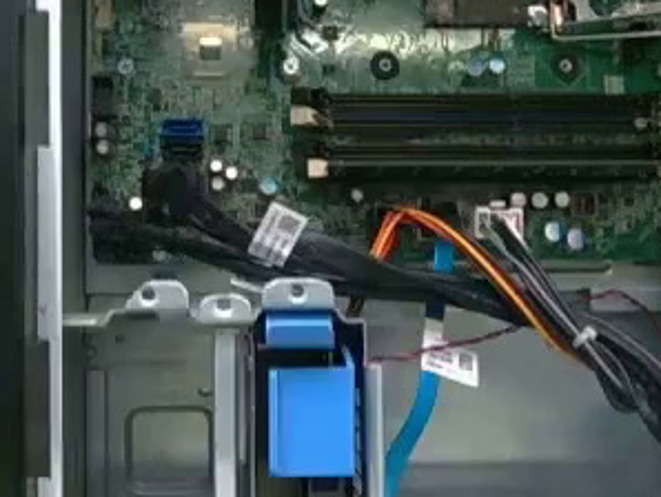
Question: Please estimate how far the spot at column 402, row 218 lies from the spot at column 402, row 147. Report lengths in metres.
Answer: I get 0.038 metres.

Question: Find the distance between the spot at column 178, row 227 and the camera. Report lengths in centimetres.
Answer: Maybe 30.3 centimetres.

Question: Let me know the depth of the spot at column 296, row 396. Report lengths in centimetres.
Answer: Roughly 21.3 centimetres from the viewpoint.

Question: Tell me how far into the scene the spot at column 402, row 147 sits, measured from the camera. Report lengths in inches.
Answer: Its depth is about 13.8 inches.

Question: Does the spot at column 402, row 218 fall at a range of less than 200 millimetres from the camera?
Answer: Nope.

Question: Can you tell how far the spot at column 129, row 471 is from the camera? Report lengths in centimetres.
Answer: The spot at column 129, row 471 sits about 35.9 centimetres away.

